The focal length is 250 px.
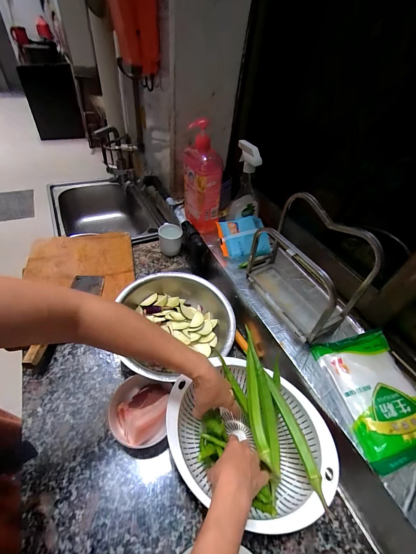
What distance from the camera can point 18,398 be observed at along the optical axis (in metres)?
1.092

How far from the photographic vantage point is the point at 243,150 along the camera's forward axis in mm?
572

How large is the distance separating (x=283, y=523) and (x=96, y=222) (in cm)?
122.3

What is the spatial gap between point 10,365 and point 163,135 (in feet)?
4.273

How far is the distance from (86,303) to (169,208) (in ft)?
2.390

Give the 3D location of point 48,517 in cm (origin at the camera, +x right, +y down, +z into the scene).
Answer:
(-25.1, 37.8, 38.9)

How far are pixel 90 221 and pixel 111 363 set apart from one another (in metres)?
0.846

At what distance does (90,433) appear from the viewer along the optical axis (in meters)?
0.469

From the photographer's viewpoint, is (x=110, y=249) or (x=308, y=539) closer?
(x=308, y=539)

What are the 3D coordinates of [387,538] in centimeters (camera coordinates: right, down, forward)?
(29.6, 43.2, 40.9)

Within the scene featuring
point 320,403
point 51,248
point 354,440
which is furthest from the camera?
point 51,248

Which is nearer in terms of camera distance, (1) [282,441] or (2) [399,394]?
(2) [399,394]

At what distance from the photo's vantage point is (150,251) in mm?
829

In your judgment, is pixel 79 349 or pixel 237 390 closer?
pixel 237 390

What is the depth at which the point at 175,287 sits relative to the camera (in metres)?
0.676

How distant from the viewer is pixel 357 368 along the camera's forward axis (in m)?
0.451

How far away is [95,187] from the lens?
1144 millimetres

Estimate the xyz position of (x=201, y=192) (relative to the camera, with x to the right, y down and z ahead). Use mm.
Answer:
(-18, -219, 640)

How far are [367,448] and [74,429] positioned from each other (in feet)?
1.668

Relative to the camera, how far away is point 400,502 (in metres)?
0.344

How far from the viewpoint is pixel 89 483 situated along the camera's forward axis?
1.383 feet

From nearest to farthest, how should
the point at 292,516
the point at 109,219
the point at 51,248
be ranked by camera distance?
1. the point at 292,516
2. the point at 51,248
3. the point at 109,219
